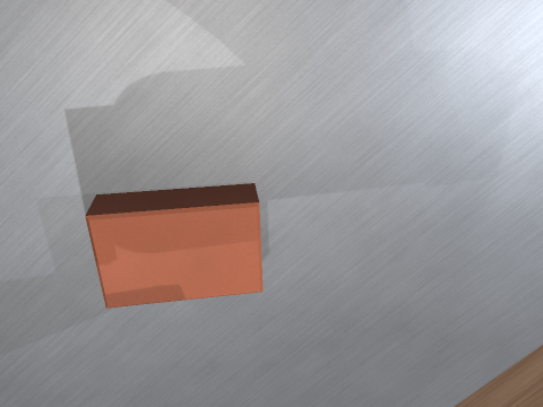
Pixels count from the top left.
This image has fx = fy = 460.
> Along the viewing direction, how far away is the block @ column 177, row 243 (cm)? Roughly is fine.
16 cm
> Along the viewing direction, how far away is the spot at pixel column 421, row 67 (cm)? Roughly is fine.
16 cm
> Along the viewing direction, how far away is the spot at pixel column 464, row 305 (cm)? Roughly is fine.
21 cm
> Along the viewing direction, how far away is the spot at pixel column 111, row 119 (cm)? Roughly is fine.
15 cm
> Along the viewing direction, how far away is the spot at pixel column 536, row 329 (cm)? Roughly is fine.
22 cm
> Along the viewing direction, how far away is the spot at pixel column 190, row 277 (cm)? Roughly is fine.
16 cm
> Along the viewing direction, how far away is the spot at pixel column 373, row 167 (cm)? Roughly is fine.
17 cm
